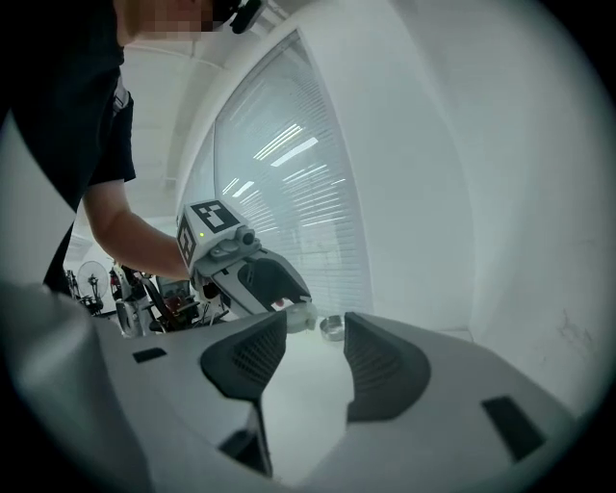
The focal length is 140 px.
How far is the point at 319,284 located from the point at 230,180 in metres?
0.92

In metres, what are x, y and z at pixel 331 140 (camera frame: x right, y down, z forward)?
(0.060, -0.372, 0.454)

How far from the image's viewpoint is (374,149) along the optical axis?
0.36 m

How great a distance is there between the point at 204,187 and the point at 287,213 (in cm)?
130.8

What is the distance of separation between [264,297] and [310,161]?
1.686 feet

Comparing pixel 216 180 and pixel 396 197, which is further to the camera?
pixel 216 180

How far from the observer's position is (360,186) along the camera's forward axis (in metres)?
0.41

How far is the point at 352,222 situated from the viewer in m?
0.45

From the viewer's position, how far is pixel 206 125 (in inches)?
48.15

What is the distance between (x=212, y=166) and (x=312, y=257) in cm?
131.1

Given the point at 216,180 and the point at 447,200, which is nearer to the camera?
the point at 447,200

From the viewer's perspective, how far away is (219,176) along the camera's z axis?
3.263 feet

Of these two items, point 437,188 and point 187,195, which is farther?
point 187,195

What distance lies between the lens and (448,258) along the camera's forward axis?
0.30 metres

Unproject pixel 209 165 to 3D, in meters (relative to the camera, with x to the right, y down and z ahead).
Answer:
(-1.027, -0.773, 1.139)

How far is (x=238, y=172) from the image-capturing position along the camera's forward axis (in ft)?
2.70

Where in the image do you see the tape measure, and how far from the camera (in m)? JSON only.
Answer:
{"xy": [300, 314], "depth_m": 0.155}

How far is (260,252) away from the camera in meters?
0.21
